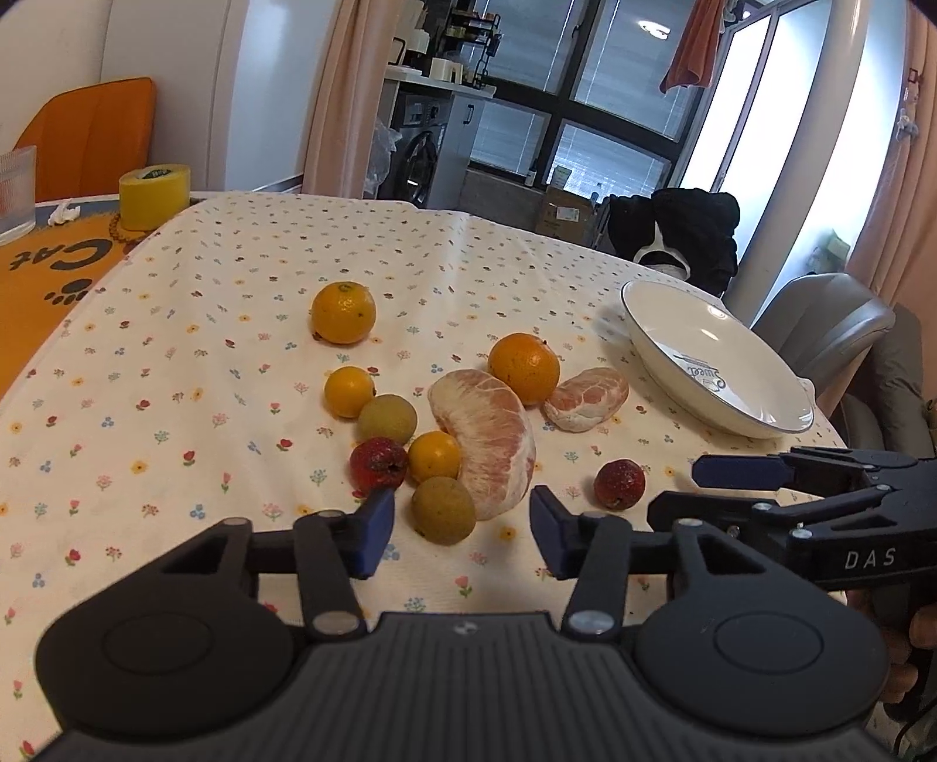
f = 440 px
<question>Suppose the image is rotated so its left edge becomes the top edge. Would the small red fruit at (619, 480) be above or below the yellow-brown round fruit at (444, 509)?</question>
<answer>Below</answer>
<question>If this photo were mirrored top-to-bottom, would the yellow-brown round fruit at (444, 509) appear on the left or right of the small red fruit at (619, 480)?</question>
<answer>Left</answer>
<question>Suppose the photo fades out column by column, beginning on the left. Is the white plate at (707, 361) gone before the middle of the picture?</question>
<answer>No</answer>
